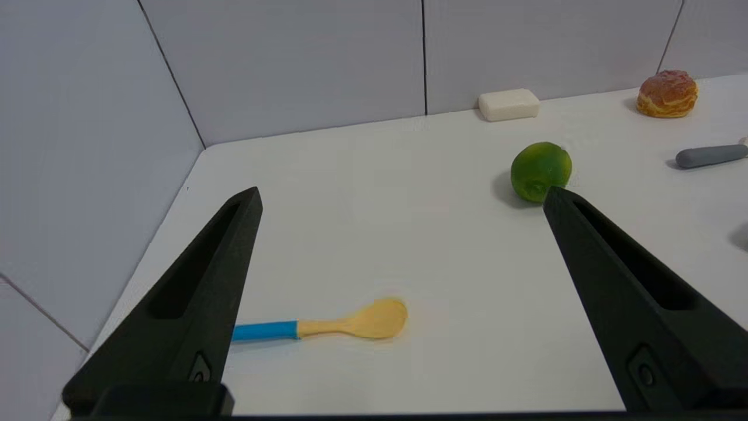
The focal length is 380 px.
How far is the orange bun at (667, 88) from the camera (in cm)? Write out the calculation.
True size: about 6.9 cm
Edges: (667, 70), (667, 117)
Size in the image = 117 - 70 = 47 px
Distance from the camera = focal length * true size / size in the image = 380 * 6.9 / 47 = 55.8 cm
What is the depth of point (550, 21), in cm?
58.4
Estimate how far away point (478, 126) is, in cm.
61.6
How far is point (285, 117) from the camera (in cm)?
65.1
